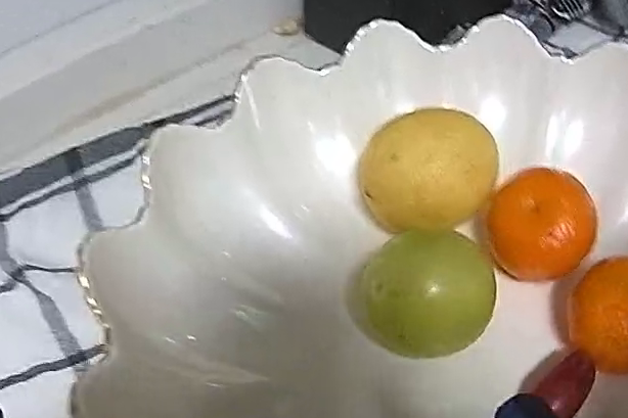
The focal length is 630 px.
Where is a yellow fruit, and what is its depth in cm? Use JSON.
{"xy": [428, 167], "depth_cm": 24.3}
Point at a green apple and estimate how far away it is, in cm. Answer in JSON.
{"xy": [428, 292], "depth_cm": 20.9}
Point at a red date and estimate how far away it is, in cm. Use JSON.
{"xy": [561, 384], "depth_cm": 19.8}
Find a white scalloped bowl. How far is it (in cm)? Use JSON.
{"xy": [216, 287], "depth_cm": 25.5}
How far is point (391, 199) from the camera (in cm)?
25.3
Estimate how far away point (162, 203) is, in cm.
25.0
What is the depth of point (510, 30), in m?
0.280
